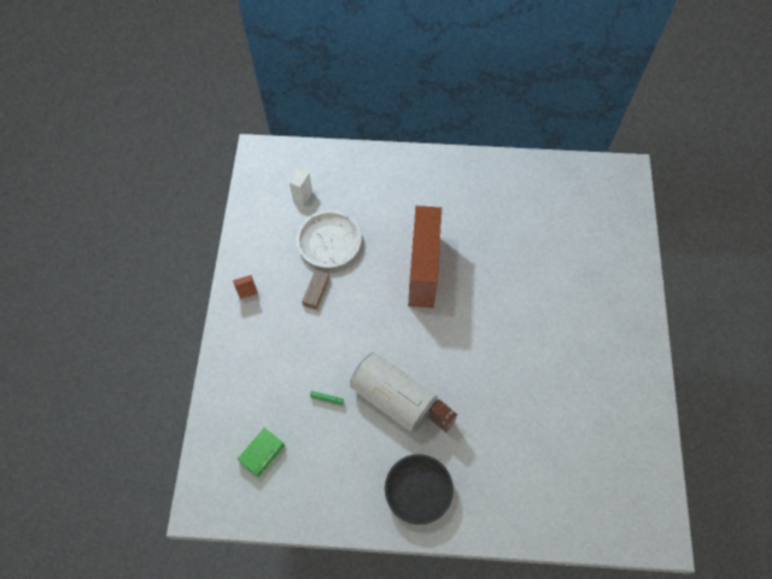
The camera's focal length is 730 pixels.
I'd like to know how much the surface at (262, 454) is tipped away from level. 1 deg
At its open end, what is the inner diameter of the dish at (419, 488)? 9.2 cm
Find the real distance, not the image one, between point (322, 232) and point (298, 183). 9.1 cm
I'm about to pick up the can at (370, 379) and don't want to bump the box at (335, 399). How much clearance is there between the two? 2.0 cm
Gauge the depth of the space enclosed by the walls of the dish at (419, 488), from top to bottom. 1.9 cm
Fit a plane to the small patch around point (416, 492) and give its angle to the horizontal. 0 deg
